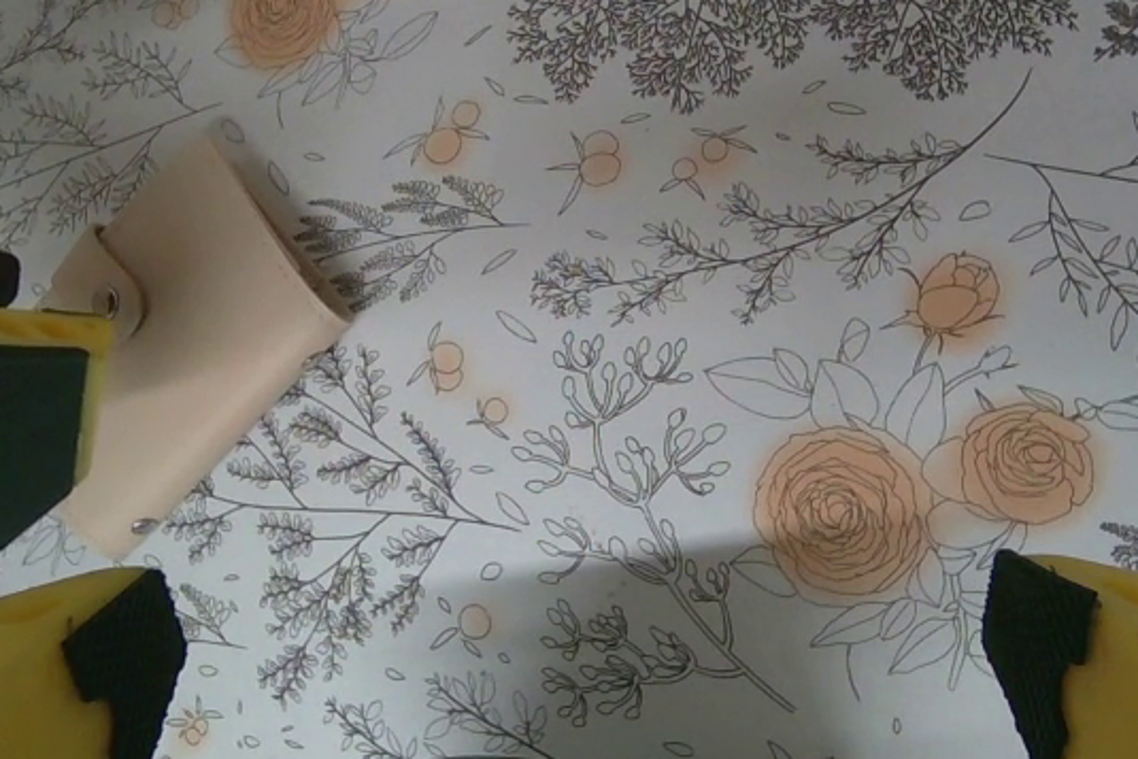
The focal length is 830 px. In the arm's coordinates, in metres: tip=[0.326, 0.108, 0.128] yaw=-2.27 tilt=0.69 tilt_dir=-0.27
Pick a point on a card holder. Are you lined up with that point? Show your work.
Card holder: pixel (218, 307)
Going straight down, the gripper lands at: (733, 509)
Error right in the image ≈ -0.139 m
Error up in the image ≈ 0.055 m
Image right, in the arm's axes = (cos(yaw), sin(yaw)) = (cos(-2.27), sin(-2.27)) = (-0.644, -0.765)
Image up, in the arm's axes = (-sin(yaw), cos(yaw)) = (0.765, -0.644)
Move = error right × image right + error up × image up = -0.139 × (-0.644, -0.765) + 0.055 × (0.765, -0.644) = (0.132, 0.071) m
New position = tip + move = (0.326, 0.108) + (0.132, 0.071) = (0.458, 0.179) m
Distance to move = √(0.132² + 0.071²) = 0.150 m
Lined up (within 0.02 m)? 0.150 ≥ 0.02, so no
